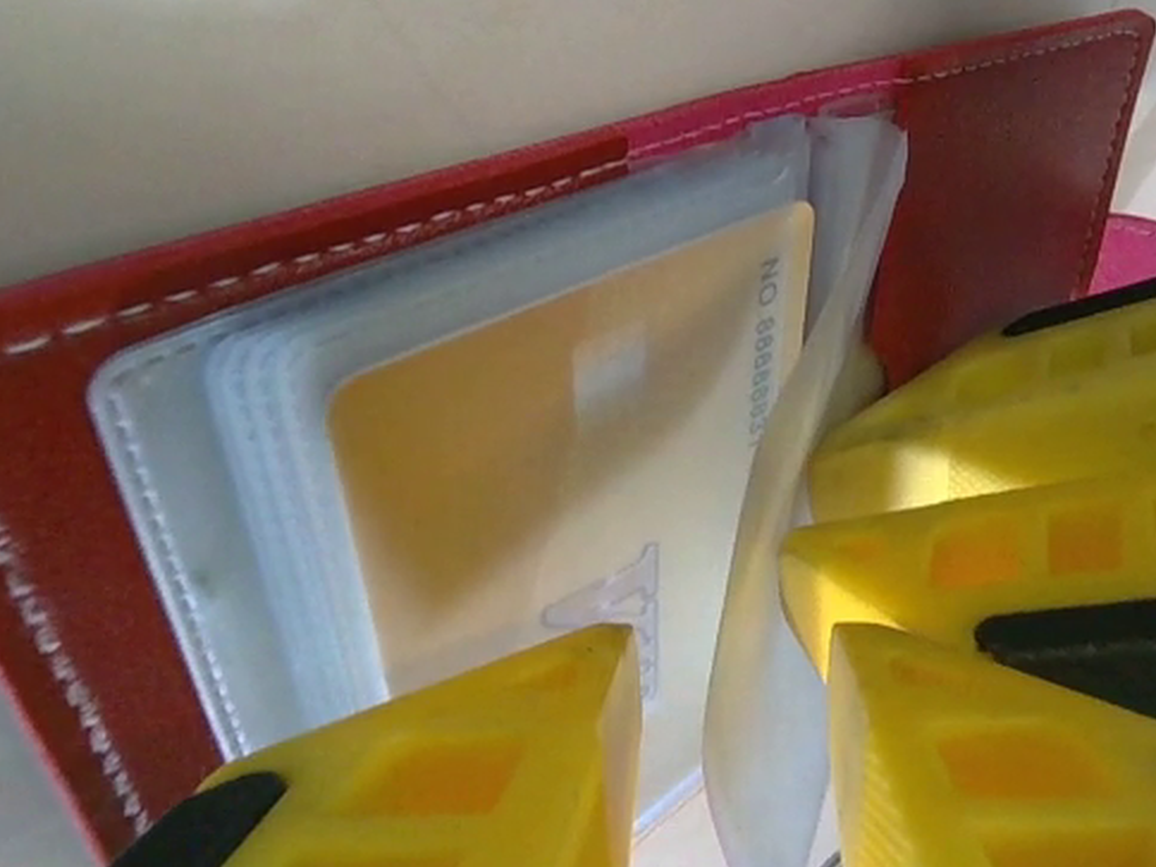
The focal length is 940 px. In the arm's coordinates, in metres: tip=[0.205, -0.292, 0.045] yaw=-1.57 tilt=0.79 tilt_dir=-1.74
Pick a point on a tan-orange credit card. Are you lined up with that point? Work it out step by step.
Tan-orange credit card: at (550, 443)
Spot straight below the gripper: (626, 581)
Offset right in the image ≈ -0.007 m
Offset up in the image ≈ 0.024 m
Image right, in the arm's axes = (cos(yaw), sin(yaw)) = (cos(-1.57), sin(-1.57)) = (0.001, -1.000)
Image up, in the arm's axes = (-sin(yaw), cos(yaw)) = (1.000, 0.001)
Move = offset right × image right + offset up × image up = -0.007 × (0.001, -1.000) + 0.024 × (1.000, 0.001) = (0.024, 0.007) m
New position = tip + move = (0.205, -0.292) + (0.024, 0.007) = (0.229, -0.285) m
Distance to move = √(0.024² + 0.007²) = 0.025 m
Lined up (within 0.02 m)? 0.025 ≥ 0.02, so no
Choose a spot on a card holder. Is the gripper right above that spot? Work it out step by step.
Card holder: at (1004, 180)
Spot straight below the gripper: (626, 581)
Offset right in the image ≈ 0.075 m
Offset up in the image ≈ 0.023 m
Image right, in the arm's axes = (cos(yaw), sin(yaw)) = (cos(-1.57), sin(-1.57)) = (0.001, -1.000)
Image up, in the arm's axes = (-sin(yaw), cos(yaw)) = (1.000, 0.001)
Move = offset right × image right + offset up × image up = 0.075 × (0.001, -1.000) + 0.023 × (1.000, 0.001) = (0.023, -0.075) m
New position = tip + move = (0.205, -0.292) + (0.023, -0.075) = (0.228, -0.367) m
Distance to move = √(0.023² + (-0.075)²) = 0.078 m
Lined up (within 0.02 m)? 0.078 ≥ 0.02, so no
